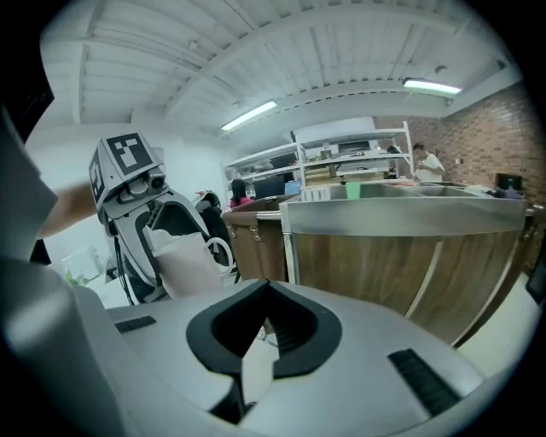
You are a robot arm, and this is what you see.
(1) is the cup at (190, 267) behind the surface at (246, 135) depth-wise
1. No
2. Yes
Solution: 1
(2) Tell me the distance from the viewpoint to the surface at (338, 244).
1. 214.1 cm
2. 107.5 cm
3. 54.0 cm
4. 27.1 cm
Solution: 4
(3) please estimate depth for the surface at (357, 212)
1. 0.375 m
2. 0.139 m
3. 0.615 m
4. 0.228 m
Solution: 4
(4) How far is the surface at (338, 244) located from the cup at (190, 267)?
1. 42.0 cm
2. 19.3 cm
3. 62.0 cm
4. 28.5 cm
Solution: 4
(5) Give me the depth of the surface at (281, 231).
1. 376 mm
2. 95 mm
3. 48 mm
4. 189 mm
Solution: 1
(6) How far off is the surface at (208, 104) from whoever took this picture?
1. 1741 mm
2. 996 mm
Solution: 1
